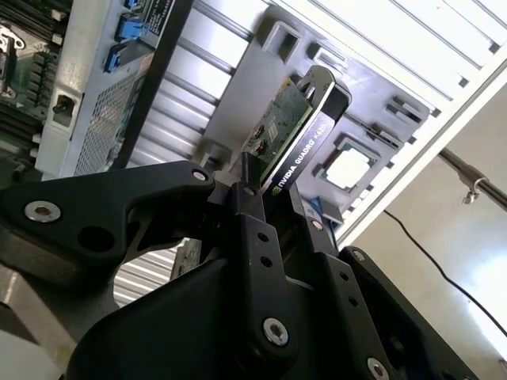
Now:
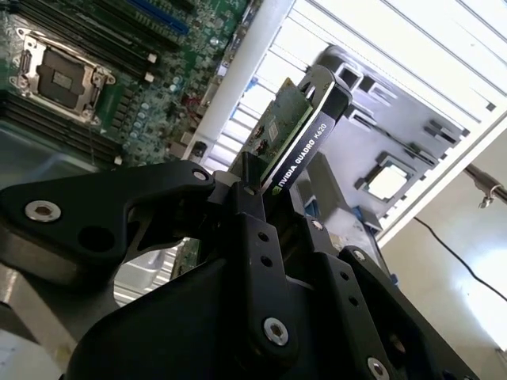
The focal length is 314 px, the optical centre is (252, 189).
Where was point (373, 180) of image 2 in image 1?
[331, 165]
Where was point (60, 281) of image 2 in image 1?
on the gripper
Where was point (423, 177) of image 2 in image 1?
[390, 164]
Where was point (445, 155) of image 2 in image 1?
[414, 138]
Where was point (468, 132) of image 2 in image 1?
[439, 112]
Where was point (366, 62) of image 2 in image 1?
[315, 27]
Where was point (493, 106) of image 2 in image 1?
[466, 81]
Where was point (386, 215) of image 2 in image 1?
[351, 208]
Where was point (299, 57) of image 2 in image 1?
[237, 22]
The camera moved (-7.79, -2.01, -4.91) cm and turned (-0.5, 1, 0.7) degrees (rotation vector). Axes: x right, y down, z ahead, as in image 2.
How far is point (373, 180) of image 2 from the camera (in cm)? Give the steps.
Same point in image 1: (331, 165)
Lens distortion: small
Without the rotation = (331, 165) rotated by (0.5, -1, -0.7) degrees = (325, 161)
Disparity in x = 325 - 373 = -48 px
Pixels from centre = 325 - 252 = 73 px
Depth = (focal length · move right - pixels from centre · move ahead) / disparity = (314 · (-7.79) - 73 · (-4.91)) / (-48) = (-2446.06 - (-358.43)) / (-48) = -2087.63 / (-48) = 43.5 cm
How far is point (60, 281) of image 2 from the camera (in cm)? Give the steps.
Same point in image 1: it moves with the camera, so can't triangulate
Depth ≈ 6.3 cm
